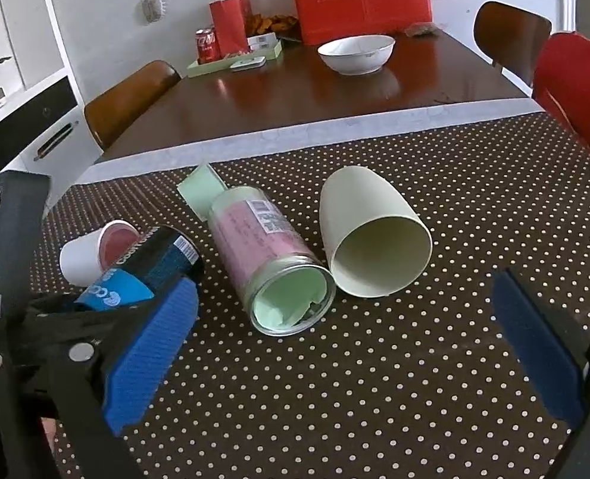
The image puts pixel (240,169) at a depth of 504 millimeters.
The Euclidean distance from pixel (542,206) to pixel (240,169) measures 386 millimeters.
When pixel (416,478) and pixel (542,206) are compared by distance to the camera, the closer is pixel (416,478).
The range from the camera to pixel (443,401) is 214 millimeters.
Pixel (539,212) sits 303 millimeters from the camera.
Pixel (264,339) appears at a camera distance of 291 millimeters.
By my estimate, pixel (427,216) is 344 millimeters from the camera.
